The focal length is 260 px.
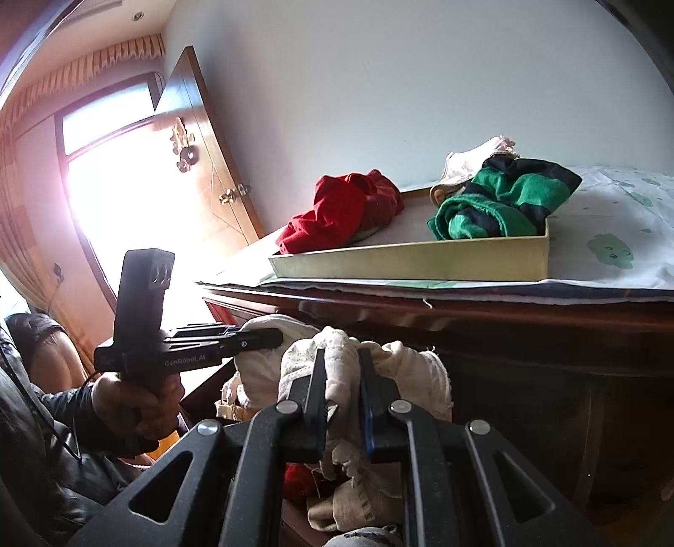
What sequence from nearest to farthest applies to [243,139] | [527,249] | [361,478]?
[361,478], [527,249], [243,139]

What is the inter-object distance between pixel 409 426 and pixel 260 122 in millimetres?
1165

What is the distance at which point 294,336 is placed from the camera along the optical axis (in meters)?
0.241

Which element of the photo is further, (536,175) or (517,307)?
(536,175)

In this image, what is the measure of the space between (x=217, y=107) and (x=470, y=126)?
1171 mm

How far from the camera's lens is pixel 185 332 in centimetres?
22.8

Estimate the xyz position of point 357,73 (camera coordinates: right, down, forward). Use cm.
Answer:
(5.1, -64.7, 56.9)

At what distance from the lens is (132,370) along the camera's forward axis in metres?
0.142

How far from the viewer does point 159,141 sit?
1241 millimetres

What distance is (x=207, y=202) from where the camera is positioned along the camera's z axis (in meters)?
1.248

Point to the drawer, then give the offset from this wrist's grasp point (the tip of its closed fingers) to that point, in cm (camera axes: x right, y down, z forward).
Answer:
[202, 387], offset (-18.4, 9.3, 16.5)

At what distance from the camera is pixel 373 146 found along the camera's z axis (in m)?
0.703

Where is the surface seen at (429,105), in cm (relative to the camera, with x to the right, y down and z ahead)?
(23.6, -48.6, 52.4)

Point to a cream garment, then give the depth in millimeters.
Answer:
(337, 349), 109 millimeters

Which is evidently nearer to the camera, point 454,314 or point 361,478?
point 361,478

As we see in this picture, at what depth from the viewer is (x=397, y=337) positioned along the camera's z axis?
7.88 inches

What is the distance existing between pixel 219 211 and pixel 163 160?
762 mm

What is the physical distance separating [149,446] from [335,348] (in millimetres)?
238

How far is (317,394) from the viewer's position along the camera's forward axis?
84 millimetres
